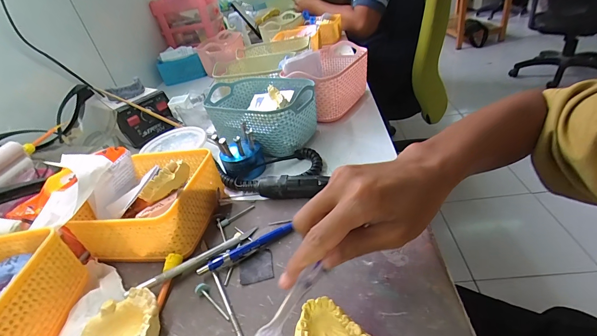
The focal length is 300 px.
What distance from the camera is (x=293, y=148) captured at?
45.1 centimetres

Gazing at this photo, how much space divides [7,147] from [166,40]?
0.740 metres

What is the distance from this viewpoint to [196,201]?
341mm

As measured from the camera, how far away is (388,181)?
22.2 cm

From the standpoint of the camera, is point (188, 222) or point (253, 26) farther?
point (253, 26)

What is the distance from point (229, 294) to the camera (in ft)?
0.920

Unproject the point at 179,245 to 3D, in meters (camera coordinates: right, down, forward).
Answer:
(-0.124, 0.080, 0.315)

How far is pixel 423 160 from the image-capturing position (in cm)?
26.2

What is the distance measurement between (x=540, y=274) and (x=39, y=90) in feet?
5.183

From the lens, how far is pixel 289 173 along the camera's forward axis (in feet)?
1.459

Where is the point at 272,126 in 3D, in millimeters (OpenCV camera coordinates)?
(-36, -58, 421)

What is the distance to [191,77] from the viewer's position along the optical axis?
3.081 feet

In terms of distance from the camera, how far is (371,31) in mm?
1183

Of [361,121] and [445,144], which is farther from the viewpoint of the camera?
[361,121]

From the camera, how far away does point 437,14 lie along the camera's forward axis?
3.442 ft

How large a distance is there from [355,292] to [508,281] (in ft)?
3.824

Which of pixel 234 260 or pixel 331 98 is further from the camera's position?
pixel 331 98

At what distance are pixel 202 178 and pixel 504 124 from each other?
34.3 centimetres

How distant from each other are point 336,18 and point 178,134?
73.5cm

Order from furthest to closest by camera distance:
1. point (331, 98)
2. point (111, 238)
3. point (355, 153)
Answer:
point (331, 98), point (355, 153), point (111, 238)

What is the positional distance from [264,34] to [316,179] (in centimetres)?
82.3

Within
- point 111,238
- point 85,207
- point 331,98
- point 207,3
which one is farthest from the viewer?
point 207,3

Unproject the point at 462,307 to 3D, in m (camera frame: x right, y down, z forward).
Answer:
(0.129, 0.110, 0.239)
